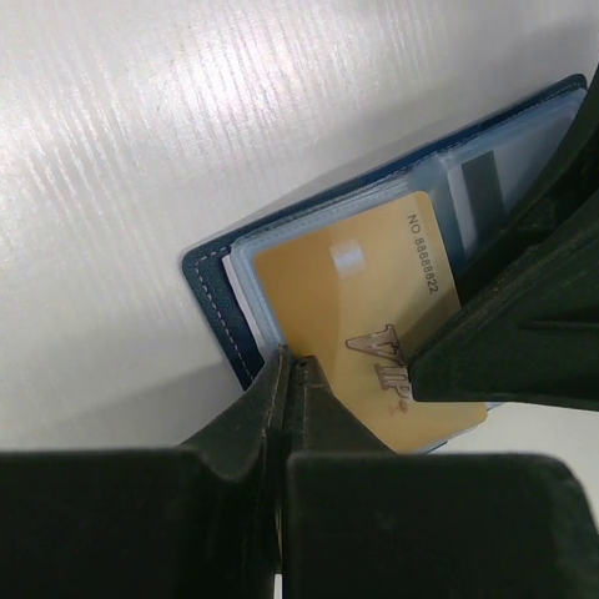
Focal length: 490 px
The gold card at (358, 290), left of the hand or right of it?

Right.

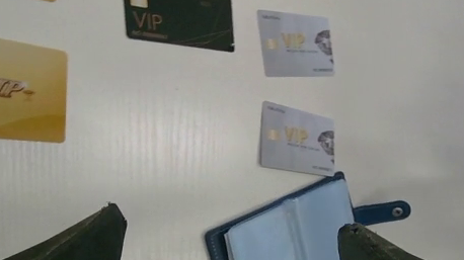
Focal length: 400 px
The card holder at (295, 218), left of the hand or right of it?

Right.

